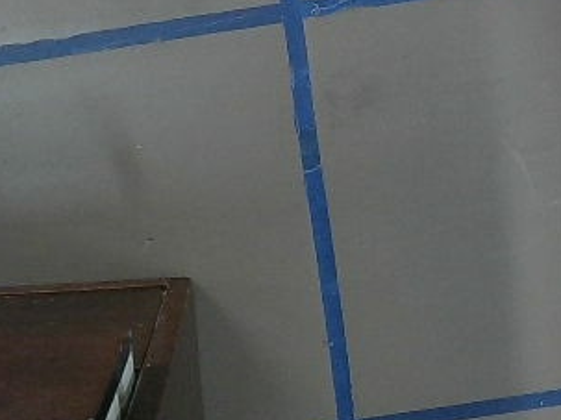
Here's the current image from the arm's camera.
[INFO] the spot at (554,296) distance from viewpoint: 0.48 m
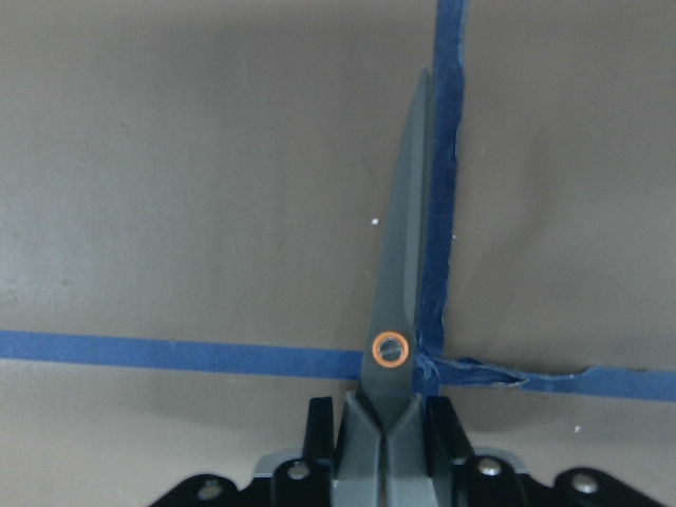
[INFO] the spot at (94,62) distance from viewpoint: 0.16 m
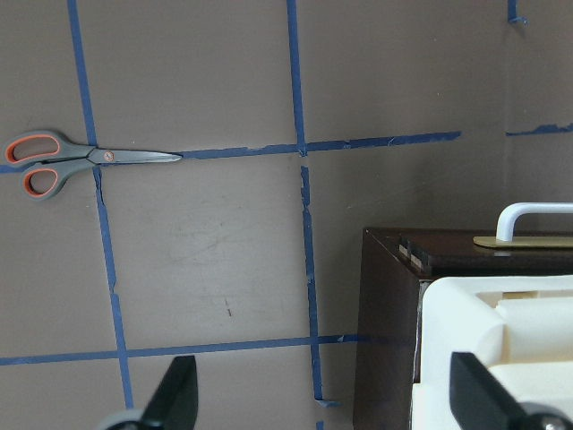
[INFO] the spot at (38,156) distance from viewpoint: 0.48 m
